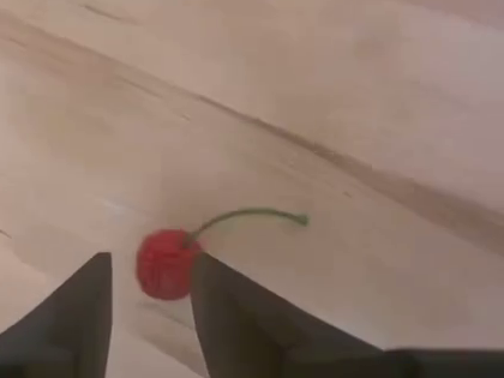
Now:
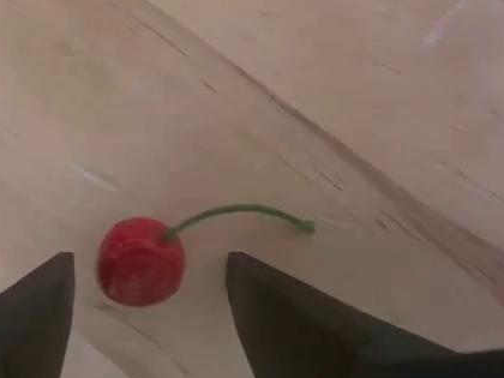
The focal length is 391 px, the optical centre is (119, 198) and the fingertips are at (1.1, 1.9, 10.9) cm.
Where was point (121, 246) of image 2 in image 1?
[152, 254]
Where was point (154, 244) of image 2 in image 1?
[178, 249]
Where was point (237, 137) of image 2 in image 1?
[224, 154]
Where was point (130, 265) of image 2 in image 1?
[161, 268]
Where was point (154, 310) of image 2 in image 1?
[184, 300]
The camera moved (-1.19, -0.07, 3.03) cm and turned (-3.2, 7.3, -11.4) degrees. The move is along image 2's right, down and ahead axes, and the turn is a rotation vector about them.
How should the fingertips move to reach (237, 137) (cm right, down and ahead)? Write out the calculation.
Match in image 1: (224, 154)
Lens distortion: small
Corrected for the turn = (224, 154) rotated by (3.2, -7.3, 11.4) degrees = (181, 150)
Parallax in x = 181 - 237 = -56 px
Pixels from centre = 181 - 119 = 62 px
Depth = (focal length × move right - pixels from centre × move ahead) / parallax = (391 × (-1.19) - 62 × 3.03) / (-56) = (-465.29 - 187.86) / (-56) = -653.15 / (-56) = 11.7 cm
Right of the camera = (x - centre x) × depth / focal length = (237 - 119) × 11.7 / 391 = 3.5 cm
Down from the camera = (y - centre y) × depth / focal length = (137 - 198) × 11.7 / 391 = -1.8 cm
Offset = (right, down, depth) - fingertips = (3.5, -1.8, 11.7) - (1.1, 1.9, 10.9) = (2.4, -3.7, 0.8) cm
Is that point where the fingertips would close? no
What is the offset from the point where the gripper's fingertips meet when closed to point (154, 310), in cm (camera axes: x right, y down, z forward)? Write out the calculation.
Match in image 1: (184, 300)
Lens distortion: small
Corrected for the turn = (184, 300) rotated by (3.2, -7.3, 11.4) degrees = (115, 282)
Parallax in x = 115 - 154 = -39 px
Pixels from centre = 115 - 119 = -4 px
Depth = (focal length × move right - pixels from centre × move ahead) / parallax = (391 × (-1.19) - (-4) × 3.03) / (-39) = (-465.29 - (-12.12)) / (-39) = -453.17 / (-39) = 11.6 cm
Right of the camera = (x - centre x) × depth / focal length = (154 - 119) × 11.6 / 391 = 1.0 cm
Down from the camera = (y - centre y) × depth / focal length = (310 - 198) × 11.6 / 391 = 3.3 cm
Offset = (right, down, depth) - fingertips = (1.0, 3.3, 11.6) - (1.1, 1.9, 10.9) = (-0.1, 1.4, 0.7) cm
Is that point where the fingertips would close? maybe
